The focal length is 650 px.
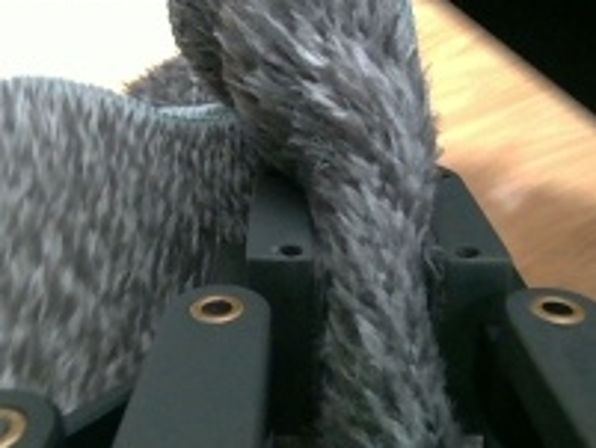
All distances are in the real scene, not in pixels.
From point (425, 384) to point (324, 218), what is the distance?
2.6 cm

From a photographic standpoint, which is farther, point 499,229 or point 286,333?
point 499,229

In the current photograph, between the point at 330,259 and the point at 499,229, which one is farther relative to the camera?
the point at 499,229

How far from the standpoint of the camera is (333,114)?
0.090m

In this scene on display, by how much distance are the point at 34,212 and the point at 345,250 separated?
5.5 cm

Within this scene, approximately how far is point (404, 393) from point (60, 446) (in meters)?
0.040

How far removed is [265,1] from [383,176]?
3.1 centimetres

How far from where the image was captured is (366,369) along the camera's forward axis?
8.1cm

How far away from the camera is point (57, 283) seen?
105 millimetres

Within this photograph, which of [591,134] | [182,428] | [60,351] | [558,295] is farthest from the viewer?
[591,134]

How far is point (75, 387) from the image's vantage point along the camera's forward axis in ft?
0.332

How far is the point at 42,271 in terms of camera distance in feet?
0.345

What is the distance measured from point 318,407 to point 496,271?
2.9 centimetres

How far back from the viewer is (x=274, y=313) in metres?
0.083

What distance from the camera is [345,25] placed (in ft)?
0.307

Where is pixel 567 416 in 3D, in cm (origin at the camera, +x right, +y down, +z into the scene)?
(2.5, 1.8, 5.9)

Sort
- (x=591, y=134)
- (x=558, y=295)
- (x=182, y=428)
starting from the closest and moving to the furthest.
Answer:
(x=182, y=428), (x=558, y=295), (x=591, y=134)

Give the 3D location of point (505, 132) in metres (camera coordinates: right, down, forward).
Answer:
(0.160, -0.071, 0.492)

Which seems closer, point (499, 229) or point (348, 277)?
point (348, 277)

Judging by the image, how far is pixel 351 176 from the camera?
9.0 cm

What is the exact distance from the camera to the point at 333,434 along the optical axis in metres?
0.082

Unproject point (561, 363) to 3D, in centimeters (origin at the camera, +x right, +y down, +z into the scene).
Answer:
(2.7, 1.5, 6.6)
